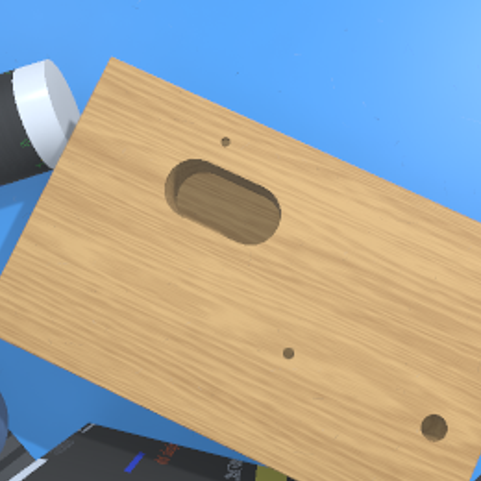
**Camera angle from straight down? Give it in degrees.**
5°

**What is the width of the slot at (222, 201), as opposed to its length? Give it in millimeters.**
26 millimetres

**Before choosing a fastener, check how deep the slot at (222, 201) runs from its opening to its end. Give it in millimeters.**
34 millimetres

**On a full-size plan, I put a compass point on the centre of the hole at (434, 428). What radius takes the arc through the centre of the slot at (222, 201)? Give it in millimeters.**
125 millimetres

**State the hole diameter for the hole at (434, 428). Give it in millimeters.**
11 millimetres

